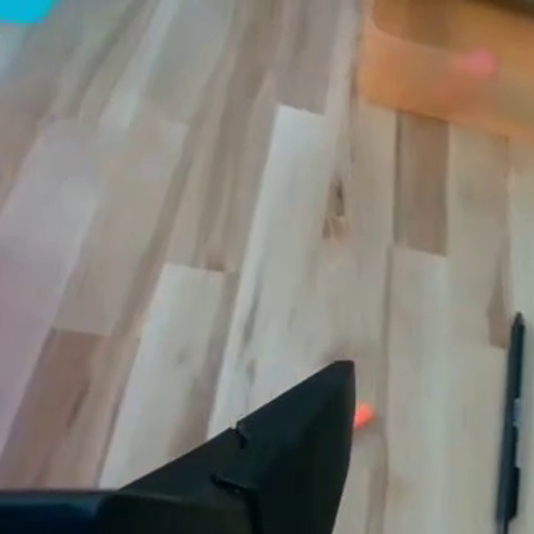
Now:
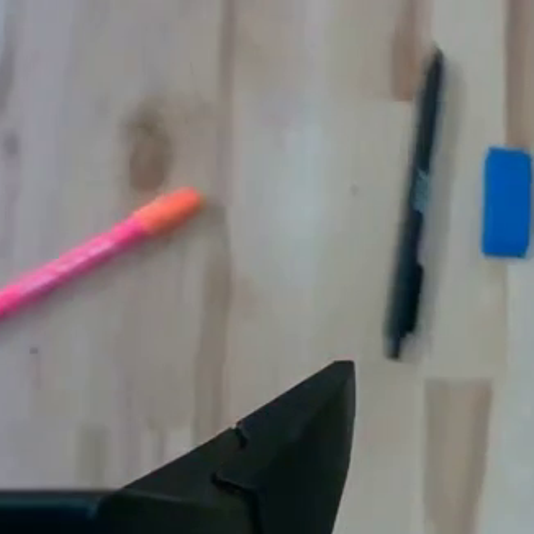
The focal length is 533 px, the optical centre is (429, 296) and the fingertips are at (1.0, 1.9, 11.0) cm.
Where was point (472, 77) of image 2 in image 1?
out of view
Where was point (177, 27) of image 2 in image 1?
[356, 291]
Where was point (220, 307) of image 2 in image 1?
[380, 496]
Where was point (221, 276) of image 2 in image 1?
[382, 472]
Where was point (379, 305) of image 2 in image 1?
[489, 497]
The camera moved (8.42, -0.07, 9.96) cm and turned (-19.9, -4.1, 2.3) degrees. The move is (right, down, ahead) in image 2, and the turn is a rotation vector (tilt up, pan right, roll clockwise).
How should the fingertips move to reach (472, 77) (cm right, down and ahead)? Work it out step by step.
Same point in image 1: out of view, so can't triangulate
Depth ≈ 26.0 cm
Right of the camera = (x − centre x) × depth / focal length = (472 − 429) × 26.0 / 533 = 2.1 cm
Down from the camera = (y − centre y) × depth / focal length = (77 − 296) × 26.0 / 533 = -10.7 cm
From the fingertips = (right, down, depth) − fingertips = (2.1, -10.7, 26.0) − (1.0, 1.9, 11.0) = (1.1, -12.6, 15.0) cm
Between the fingers? no
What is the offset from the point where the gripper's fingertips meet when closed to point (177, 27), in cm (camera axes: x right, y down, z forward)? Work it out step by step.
Same point in image 1: (356, 291)
Lens distortion: small
With the camera's turn undone = (356, 291) rotated by (19.9, 4.1, -2.3) degrees = (387, 101)
Parallax in x = 387 − 177 = 210 px
Pixels from centre = 387 − 429 = -42 px
Depth = (focal length × move right − pixels from centre × move ahead) / parallax = (533 × 8.42 − (-42) × 9.96) / 210 = (4487.86 − (-418.32)) / 210 = 4906.18 / 210 = 23.4 cm
Right of the camera ≈ -11.2 cm
Down from the camera ≈ -12.0 cm
From the fingertips = (right, down, depth) − fingertips = (-11.2, -12.0, 23.4) − (1.0, 1.9, 11.0) = (-12.2, -13.9, 12.4) cm
Between the fingers? no
